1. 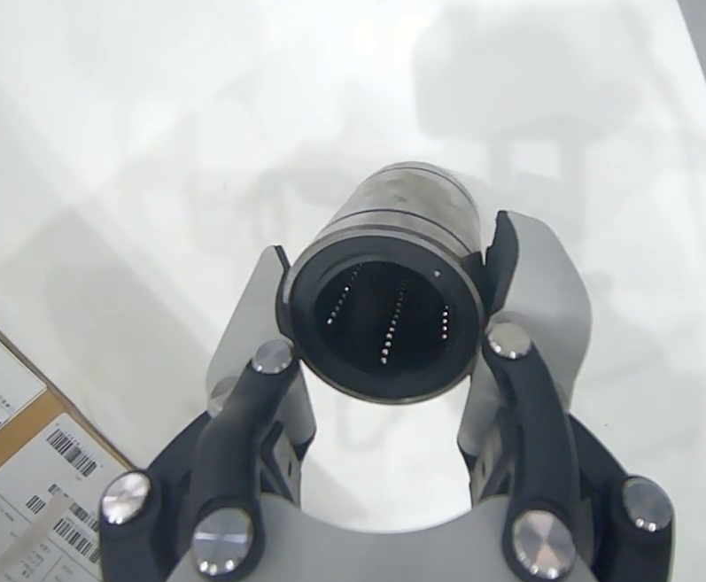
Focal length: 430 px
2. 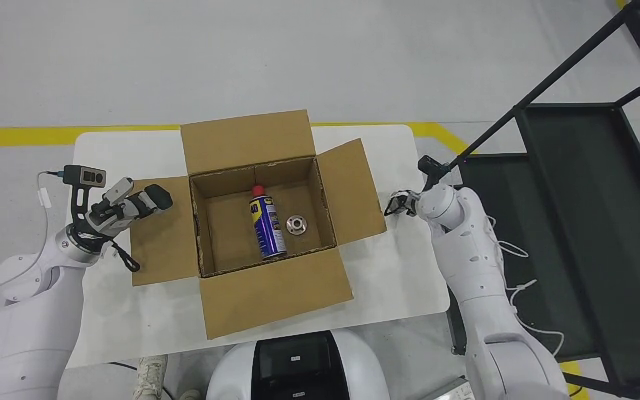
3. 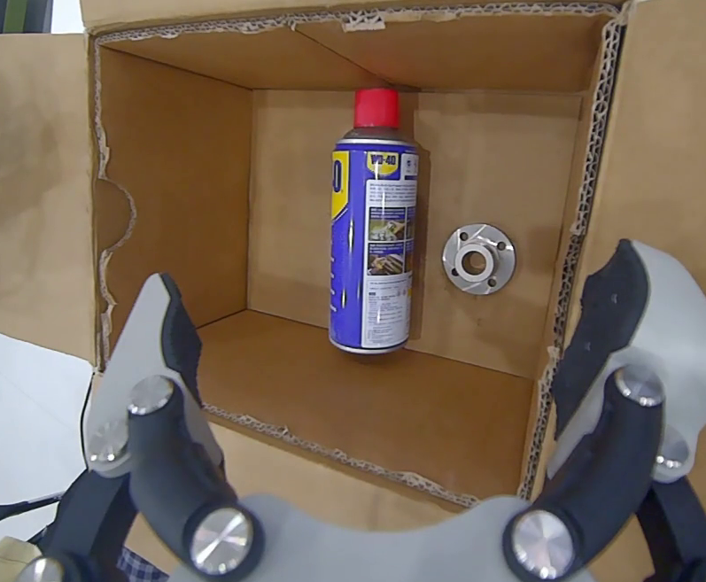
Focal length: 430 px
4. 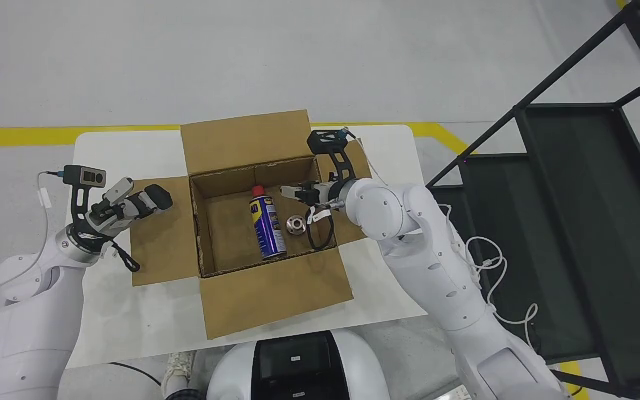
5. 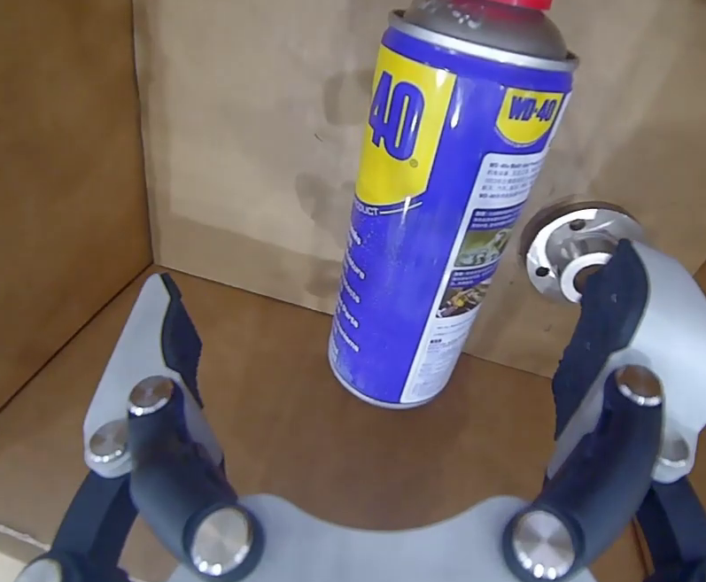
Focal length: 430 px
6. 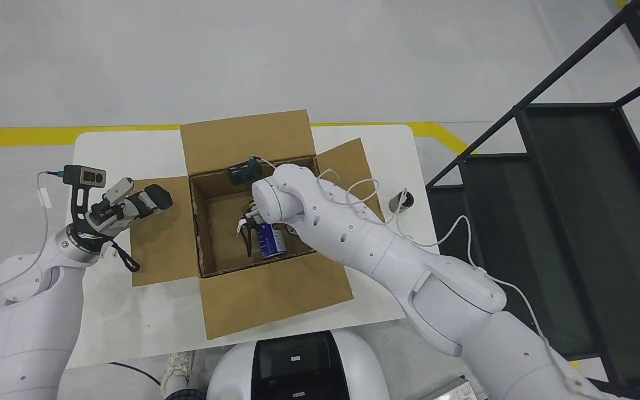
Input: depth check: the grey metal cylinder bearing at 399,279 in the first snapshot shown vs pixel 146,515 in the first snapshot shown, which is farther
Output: the grey metal cylinder bearing at 399,279 in the first snapshot shown
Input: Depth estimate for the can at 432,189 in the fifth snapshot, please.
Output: 127 millimeters
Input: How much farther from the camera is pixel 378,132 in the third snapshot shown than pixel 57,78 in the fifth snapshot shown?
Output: 135 millimeters
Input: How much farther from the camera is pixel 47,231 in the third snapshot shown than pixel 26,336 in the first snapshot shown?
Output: 49 millimeters
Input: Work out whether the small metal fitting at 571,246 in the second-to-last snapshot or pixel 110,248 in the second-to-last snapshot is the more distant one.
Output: pixel 110,248 in the second-to-last snapshot
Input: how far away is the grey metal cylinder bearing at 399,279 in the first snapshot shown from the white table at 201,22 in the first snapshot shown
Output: 119 millimeters
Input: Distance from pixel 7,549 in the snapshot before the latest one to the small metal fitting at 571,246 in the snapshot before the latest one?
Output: 244 millimeters
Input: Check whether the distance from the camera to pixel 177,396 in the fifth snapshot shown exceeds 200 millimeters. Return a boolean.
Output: false
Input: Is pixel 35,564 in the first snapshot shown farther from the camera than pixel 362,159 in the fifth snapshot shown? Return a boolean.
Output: true
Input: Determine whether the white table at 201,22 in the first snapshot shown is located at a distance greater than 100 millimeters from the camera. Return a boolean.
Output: true
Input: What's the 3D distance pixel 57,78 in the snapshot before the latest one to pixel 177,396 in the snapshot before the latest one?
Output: 139 millimeters
